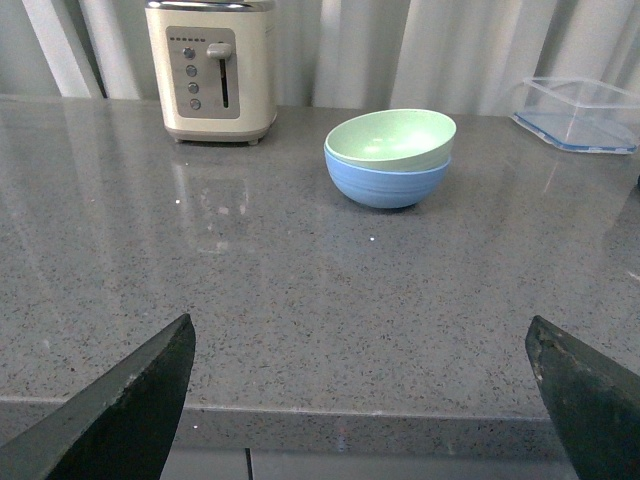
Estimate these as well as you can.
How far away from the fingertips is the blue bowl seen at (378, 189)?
around 30.4 cm
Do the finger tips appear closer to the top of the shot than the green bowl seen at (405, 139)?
no
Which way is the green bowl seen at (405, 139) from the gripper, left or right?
right
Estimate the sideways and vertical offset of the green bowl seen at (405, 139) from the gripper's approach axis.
right: 9.4 cm, down: 5.8 cm
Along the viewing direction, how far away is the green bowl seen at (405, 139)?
around 47.4 cm
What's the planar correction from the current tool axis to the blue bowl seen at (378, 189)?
right: 4.9 cm, down: 7.8 cm
